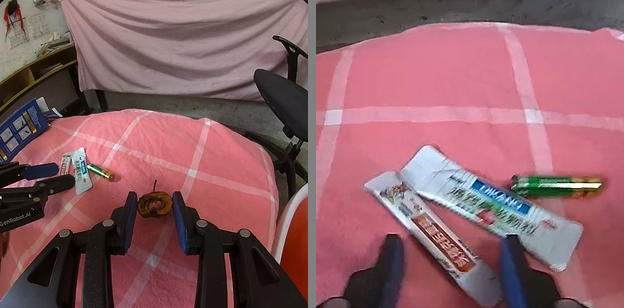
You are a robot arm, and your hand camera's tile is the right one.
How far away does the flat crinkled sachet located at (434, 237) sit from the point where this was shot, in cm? The camera is 12.0 centimetres from the flat crinkled sachet located at (434, 237).
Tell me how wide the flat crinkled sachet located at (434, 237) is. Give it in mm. The flat crinkled sachet located at (434, 237): about 12 millimetres.
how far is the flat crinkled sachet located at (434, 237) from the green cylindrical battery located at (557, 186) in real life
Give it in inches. Somewhere around 2.3 inches.
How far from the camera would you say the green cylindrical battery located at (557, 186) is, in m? Somewhere near 0.137 metres.
